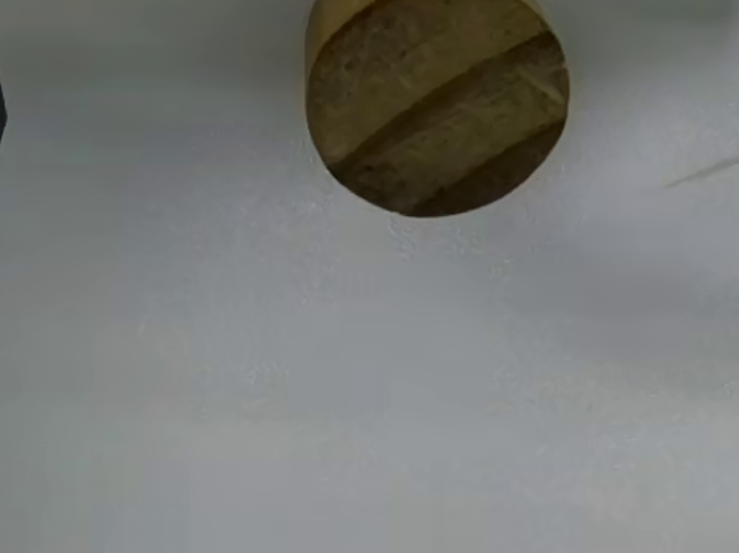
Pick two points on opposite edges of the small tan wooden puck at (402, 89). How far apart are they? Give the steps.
True size ~ 3.0 cm
Edge pixels: (313, 142), (538, 11)
Size in the image = sqrt((538 - 313)**2 + (142 - 11)**2) = 260 px
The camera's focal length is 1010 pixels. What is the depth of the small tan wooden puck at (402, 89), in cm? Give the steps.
Depth = focal length * true size / size in the image = 1010 * 3.0 / 260 = 11.7 cm
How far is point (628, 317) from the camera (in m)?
0.160
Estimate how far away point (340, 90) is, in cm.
11.9
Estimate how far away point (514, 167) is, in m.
0.123
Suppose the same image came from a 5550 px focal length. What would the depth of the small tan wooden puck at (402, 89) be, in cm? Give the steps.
Depth = focal length * true size / size in the image = 5550 * 3.0 / 260 = 64.0 cm
